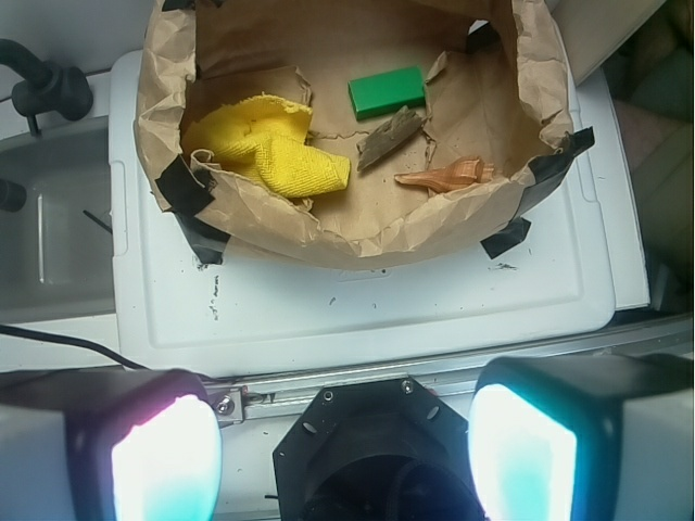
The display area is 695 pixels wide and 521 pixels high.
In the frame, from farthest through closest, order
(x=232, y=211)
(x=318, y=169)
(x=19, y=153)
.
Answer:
(x=19, y=153), (x=318, y=169), (x=232, y=211)

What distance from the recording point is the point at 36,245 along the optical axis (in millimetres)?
361

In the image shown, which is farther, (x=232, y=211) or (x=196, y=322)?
(x=196, y=322)

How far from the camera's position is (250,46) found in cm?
28.0

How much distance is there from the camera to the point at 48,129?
32.1 cm

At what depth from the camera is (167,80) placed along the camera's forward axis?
189mm

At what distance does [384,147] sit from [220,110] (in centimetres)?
13.3

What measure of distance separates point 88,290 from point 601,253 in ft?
1.580

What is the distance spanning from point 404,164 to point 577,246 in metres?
0.160

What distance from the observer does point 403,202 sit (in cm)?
29.3

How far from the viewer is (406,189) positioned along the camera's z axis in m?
0.294

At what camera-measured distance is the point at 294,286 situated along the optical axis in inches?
11.33

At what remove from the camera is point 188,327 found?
0.288m

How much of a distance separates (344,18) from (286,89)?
7.2 centimetres

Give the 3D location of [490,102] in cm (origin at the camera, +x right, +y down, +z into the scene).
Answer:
(13.3, -13.5, 28.9)

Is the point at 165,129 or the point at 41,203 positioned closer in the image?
the point at 165,129

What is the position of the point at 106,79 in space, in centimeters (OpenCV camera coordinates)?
(-21.1, -17.6, 32.1)

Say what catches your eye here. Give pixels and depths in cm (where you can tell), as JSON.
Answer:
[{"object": "white tabletop", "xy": [358, 304], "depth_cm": 28.5}, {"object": "yellow cloth", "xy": [272, 147], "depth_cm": 25.9}, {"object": "black mount", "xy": [364, 435]}]
